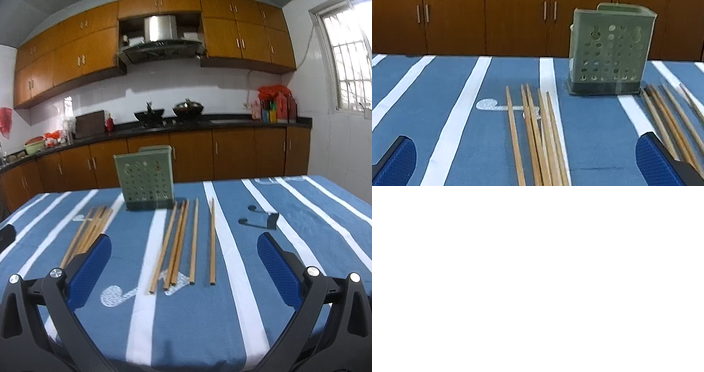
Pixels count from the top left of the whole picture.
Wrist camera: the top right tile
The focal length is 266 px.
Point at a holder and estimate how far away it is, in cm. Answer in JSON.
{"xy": [609, 50], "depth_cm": 40.4}
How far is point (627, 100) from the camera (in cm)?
41.7
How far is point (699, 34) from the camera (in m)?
1.62
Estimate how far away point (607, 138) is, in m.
0.33
